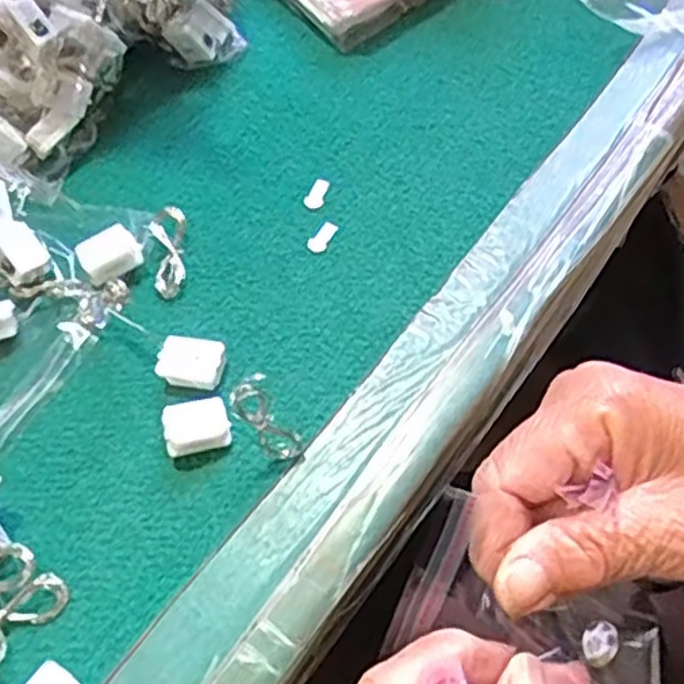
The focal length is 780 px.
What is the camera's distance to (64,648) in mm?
312

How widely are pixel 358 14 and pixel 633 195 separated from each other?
184 millimetres

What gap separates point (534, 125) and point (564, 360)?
31.1 centimetres

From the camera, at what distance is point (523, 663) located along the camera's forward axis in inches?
8.68

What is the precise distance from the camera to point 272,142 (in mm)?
428

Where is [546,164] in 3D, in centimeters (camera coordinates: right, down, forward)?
(10.7, -9.3, 40.5)

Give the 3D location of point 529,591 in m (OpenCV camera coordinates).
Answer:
(0.053, 0.071, 0.221)

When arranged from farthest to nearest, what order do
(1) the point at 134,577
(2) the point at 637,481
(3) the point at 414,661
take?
(1) the point at 134,577 > (2) the point at 637,481 > (3) the point at 414,661

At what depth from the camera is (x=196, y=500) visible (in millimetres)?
336

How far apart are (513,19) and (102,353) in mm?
302

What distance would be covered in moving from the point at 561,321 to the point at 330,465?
134 mm

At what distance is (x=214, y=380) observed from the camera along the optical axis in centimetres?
35.1

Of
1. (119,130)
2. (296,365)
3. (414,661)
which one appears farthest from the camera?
(119,130)

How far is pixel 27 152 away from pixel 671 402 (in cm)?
35.2

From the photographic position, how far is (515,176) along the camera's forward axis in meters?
0.402

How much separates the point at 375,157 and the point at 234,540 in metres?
0.211

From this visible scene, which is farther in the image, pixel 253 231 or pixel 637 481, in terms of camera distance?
pixel 253 231

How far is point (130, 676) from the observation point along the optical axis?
0.996 ft

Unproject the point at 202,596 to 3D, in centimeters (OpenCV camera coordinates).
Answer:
(-5.5, 10.2, 31.6)

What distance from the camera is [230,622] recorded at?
31.0 centimetres

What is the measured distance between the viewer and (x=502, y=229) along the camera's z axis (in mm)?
388

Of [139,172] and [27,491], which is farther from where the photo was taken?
[139,172]

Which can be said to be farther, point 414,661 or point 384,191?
point 384,191
